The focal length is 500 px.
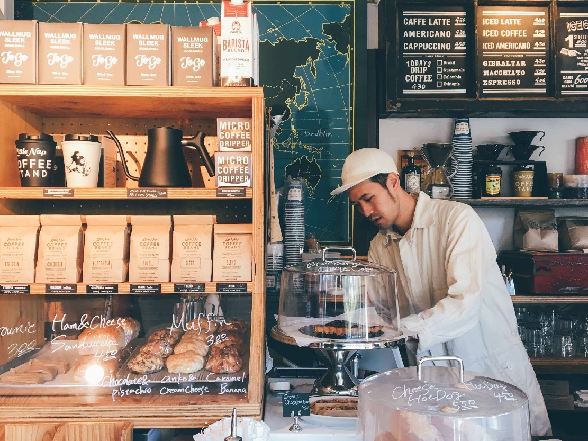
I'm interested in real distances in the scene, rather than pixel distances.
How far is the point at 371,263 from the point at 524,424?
1.01m

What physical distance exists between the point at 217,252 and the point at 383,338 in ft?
2.30

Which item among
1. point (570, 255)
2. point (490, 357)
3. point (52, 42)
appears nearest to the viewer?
point (52, 42)

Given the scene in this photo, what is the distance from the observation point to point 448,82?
3.11m

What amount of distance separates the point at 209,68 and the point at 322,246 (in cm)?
154

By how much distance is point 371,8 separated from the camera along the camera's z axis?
3.26 meters

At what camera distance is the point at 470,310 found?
6.74ft

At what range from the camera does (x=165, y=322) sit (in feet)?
6.54

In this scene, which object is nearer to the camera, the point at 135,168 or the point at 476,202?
the point at 135,168

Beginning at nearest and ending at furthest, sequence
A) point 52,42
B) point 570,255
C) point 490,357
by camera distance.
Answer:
point 52,42 < point 490,357 < point 570,255

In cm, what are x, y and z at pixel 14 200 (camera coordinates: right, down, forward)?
(-118, -8, 208)

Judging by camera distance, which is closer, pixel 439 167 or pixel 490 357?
pixel 490 357

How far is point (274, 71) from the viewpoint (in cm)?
319

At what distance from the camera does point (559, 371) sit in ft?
9.74

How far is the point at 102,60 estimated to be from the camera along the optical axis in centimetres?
189

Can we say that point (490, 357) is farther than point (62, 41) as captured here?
Yes

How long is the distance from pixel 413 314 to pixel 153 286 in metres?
1.20

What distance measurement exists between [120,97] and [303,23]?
1.68 m

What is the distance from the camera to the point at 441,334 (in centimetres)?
201

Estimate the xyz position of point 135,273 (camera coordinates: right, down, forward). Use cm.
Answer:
(-61, 20, 192)

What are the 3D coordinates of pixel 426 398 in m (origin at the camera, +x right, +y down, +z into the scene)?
(0.30, 0.40, 1.13)

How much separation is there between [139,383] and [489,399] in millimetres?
1217

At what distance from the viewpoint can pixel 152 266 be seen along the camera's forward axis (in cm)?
192
